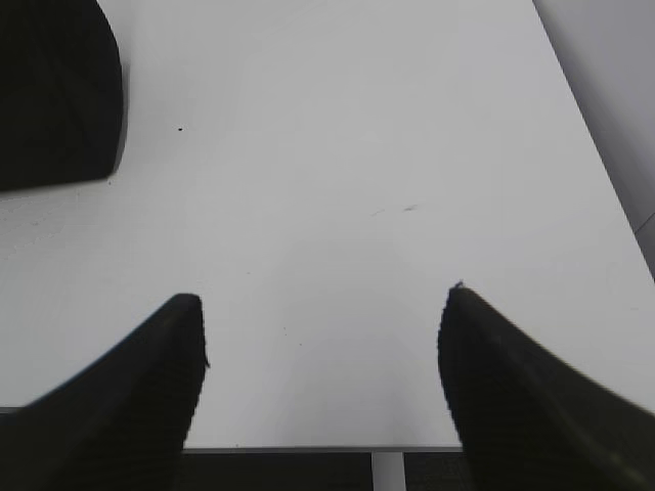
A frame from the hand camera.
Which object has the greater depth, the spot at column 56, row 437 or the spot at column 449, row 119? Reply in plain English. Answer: Comparing the spot at column 56, row 437 with the spot at column 449, row 119, the object at greater depth is the spot at column 449, row 119.
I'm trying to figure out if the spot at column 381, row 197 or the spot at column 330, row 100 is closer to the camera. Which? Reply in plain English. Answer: From the camera's viewpoint, the closer of the spot at column 381, row 197 and the spot at column 330, row 100 is the spot at column 381, row 197.
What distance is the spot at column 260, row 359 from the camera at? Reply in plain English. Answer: The range from the camera to the spot at column 260, row 359 is 332 millimeters.
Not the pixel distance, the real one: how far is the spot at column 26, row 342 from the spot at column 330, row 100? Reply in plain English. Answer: Taking depth into account, the spot at column 26, row 342 and the spot at column 330, row 100 are 312 millimeters apart.
